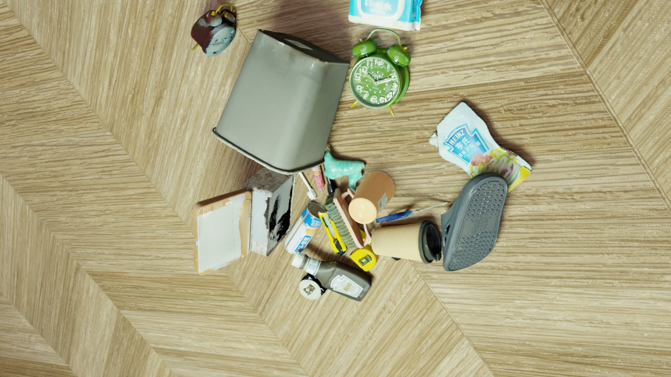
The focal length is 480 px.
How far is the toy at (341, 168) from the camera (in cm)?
105.1
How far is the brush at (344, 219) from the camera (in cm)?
106.8
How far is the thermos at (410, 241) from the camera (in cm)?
104.8
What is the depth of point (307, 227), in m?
1.121
